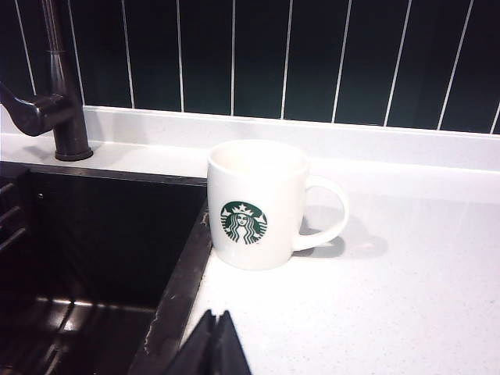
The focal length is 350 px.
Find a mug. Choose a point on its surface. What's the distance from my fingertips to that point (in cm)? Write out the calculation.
Where the fingertips would meet: at (221, 324), depth: about 9.6 cm
Mug: at (259, 181), depth: about 26.3 cm
Forward = object depth - fingertip depth = 26.3 - 9.6 = 16.7 cm
Right of the fingertips: about 1.3 cm
Down from the fingertips: about -4.1 cm
Straight-line distance = sqrt(forward^2 + right^2 + down^2) = sqrt(16.7^2 + 1.3^2 + (-4.1)^2) = 17.2 cm
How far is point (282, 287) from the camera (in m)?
0.288
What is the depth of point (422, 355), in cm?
23.6
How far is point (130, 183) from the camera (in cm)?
43.9
